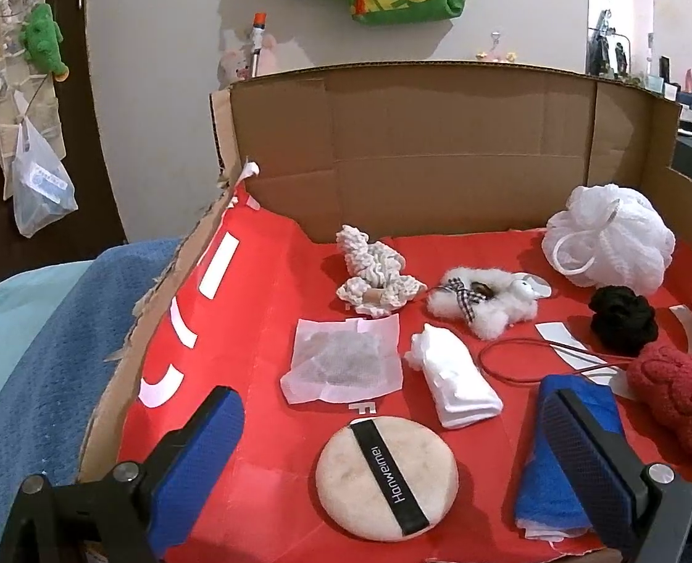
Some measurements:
Comparing the point at (349, 234) with the point at (580, 554), the nearer to the camera is the point at (580, 554).
Depth-wise, of the point at (560, 391) and the point at (259, 65), the nearer is the point at (560, 391).
The point at (321, 202) has a depth from the camera of 11.2 inches.
The point at (259, 65) lies at a distance from the point at (321, 202) of about 35.2 inches.
